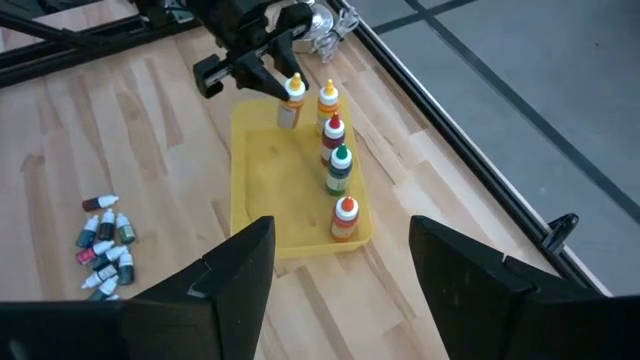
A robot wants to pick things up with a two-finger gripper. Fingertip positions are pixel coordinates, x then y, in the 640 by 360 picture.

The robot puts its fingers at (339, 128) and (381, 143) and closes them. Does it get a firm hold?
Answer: No

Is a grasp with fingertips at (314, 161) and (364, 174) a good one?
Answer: Yes

